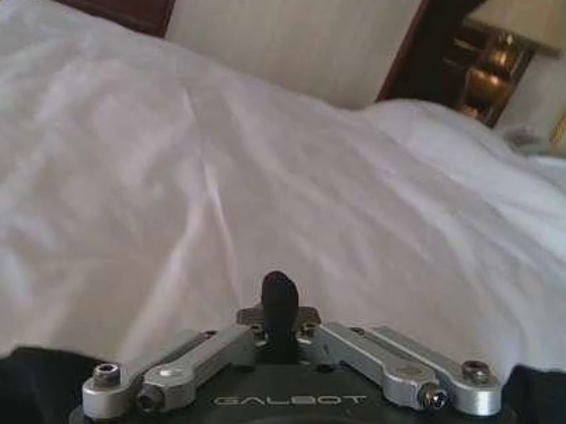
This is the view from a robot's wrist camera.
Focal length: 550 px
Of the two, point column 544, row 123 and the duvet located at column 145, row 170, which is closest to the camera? duvet located at column 145, row 170
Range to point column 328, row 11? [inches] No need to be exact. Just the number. 138
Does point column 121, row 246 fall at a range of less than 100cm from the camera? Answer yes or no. Yes
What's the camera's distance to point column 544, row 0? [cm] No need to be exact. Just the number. 231
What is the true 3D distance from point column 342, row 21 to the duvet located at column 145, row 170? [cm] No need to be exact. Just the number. 321
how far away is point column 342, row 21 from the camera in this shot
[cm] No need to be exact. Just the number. 356
